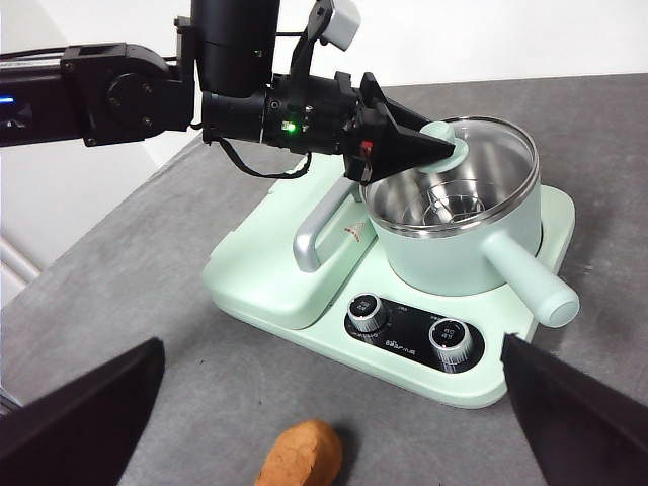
**Question:** Of the pot at 458,225 and the lid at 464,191, which would the gripper's fingertips have to travel farther to reach?
(A) the lid (B) the pot
**Answer:** (A) the lid

**Question:** In the photo, compared with the pot at 458,225, is the long side handle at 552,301 down or up?
(A) down (B) up
**Answer:** (A) down

**Question:** Which way along the left-right axis of the frame is the hand from the long side handle?
(A) right (B) left
**Answer:** (B) left

